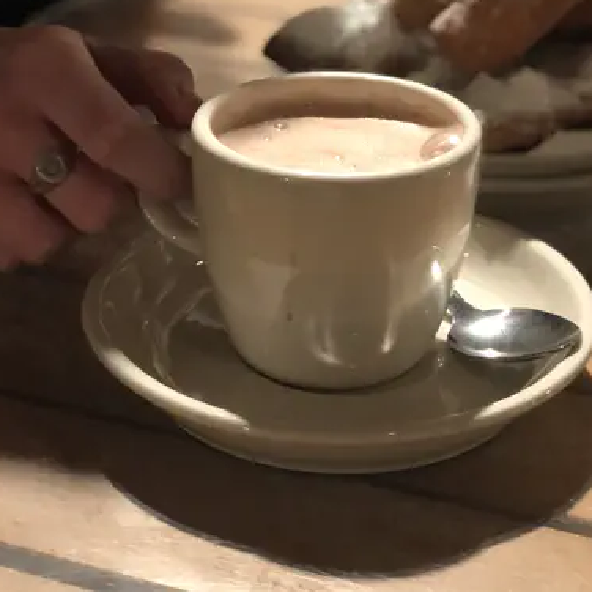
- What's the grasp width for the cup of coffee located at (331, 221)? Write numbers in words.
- Nine centimetres
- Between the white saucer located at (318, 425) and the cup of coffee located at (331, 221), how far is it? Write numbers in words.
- Six centimetres
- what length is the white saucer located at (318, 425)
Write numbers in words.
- Fourteen centimetres
